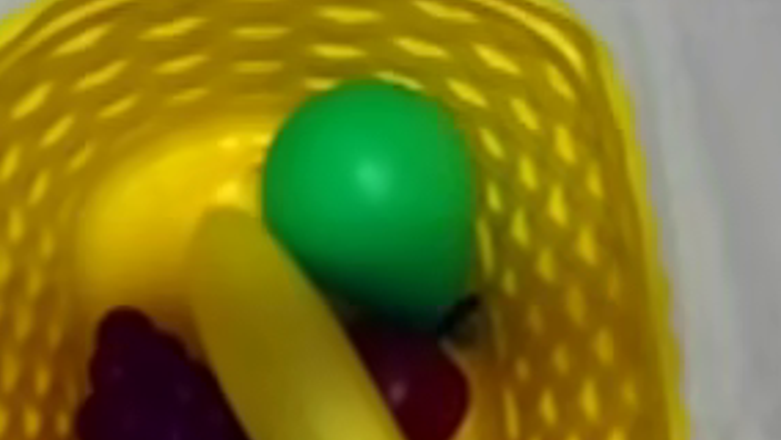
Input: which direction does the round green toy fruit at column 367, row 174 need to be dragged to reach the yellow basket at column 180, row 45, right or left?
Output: Left.
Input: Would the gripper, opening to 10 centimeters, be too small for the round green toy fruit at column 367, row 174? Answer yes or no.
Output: No.
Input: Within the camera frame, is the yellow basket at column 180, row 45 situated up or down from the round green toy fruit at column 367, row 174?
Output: Up.
